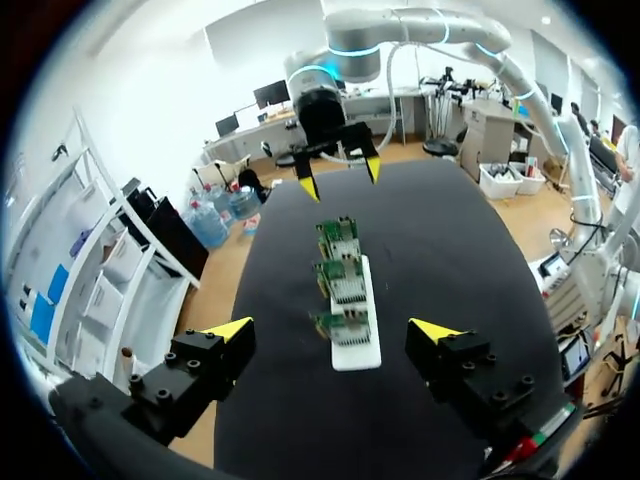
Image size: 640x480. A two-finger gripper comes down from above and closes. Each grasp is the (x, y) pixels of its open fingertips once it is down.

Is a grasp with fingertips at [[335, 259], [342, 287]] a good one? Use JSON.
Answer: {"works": true}

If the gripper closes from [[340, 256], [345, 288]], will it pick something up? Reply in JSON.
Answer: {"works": true}

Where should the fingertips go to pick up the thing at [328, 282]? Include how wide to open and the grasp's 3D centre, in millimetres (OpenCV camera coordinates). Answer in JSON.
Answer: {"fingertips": [[313, 271], [368, 273]], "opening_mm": 79, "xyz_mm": [14, 39, 287]}

